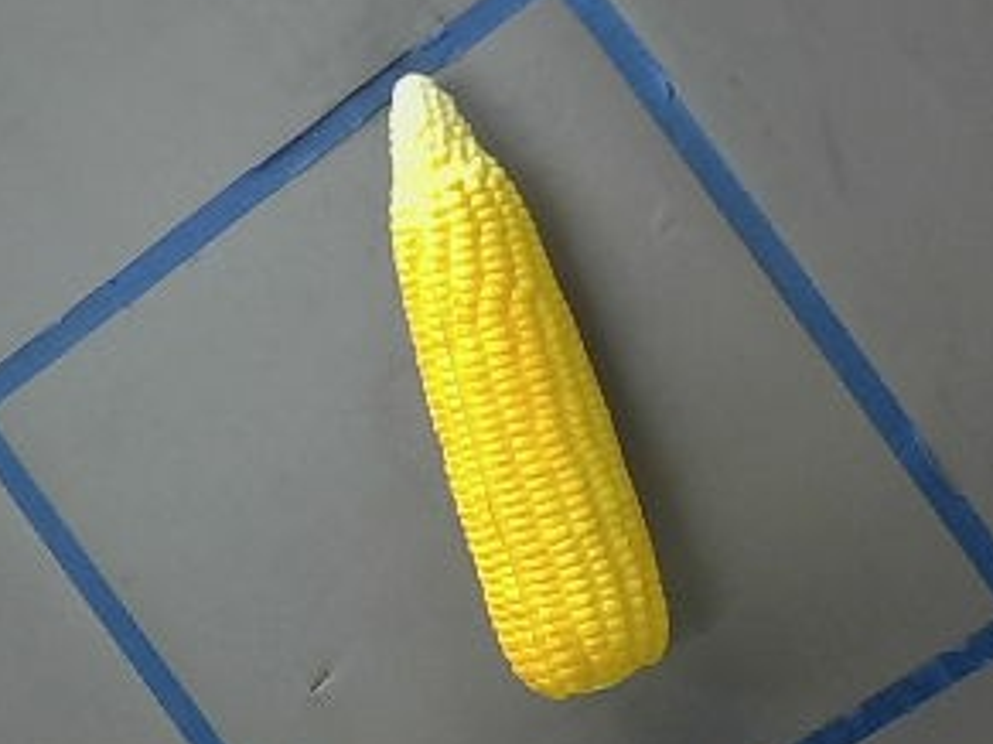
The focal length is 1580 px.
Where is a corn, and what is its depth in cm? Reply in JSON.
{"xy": [551, 510], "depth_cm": 44.3}
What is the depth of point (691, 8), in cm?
46.6
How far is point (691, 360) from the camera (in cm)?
47.8
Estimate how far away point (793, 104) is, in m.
0.464
